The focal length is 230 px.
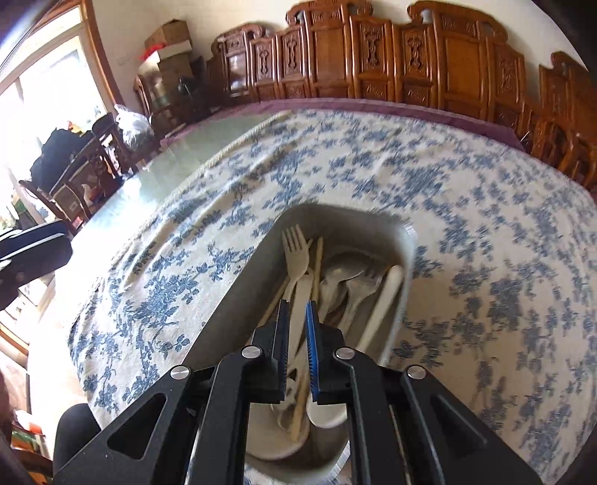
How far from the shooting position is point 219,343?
0.535 ft

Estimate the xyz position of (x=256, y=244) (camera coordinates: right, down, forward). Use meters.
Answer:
(-0.049, -0.009, 0.271)

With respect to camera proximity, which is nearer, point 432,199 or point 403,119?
point 432,199

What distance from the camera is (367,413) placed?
5.1cm

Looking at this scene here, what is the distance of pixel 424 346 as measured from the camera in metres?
0.159

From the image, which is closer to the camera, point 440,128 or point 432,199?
point 432,199

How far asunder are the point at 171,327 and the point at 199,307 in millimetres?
41

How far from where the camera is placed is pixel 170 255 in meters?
0.291

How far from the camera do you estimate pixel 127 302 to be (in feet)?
0.808

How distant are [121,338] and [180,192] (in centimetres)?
30.0

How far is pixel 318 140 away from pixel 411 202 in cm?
25.5

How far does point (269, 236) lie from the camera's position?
200 millimetres

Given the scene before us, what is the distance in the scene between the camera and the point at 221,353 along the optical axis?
16.6 cm

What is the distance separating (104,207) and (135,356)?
22.73 inches

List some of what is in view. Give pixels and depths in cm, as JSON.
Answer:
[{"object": "grey tray", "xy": [239, 295], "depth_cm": 17.7}, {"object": "white spoon", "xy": [388, 295], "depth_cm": 18.6}, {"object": "cream fork", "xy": [296, 254], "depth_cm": 21.2}]

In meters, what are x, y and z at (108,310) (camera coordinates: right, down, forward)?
(-0.282, 0.088, 0.247)

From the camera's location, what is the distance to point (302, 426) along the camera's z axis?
0.412 feet

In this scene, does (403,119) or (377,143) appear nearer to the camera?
(377,143)
